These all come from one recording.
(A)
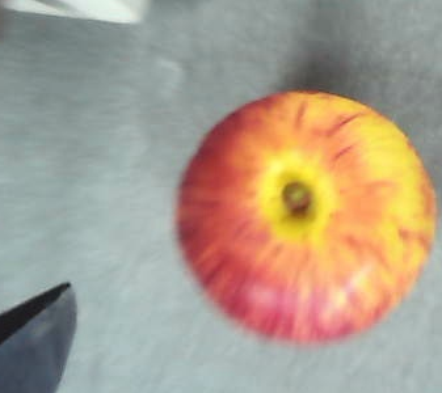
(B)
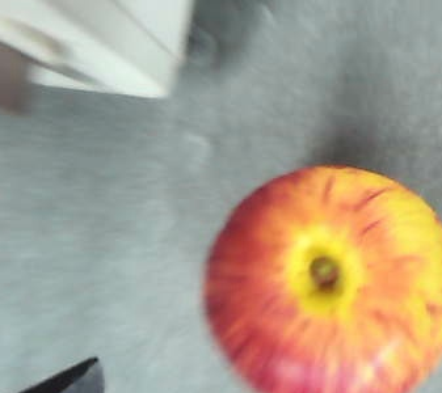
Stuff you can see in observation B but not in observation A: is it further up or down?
up
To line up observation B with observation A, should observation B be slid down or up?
up
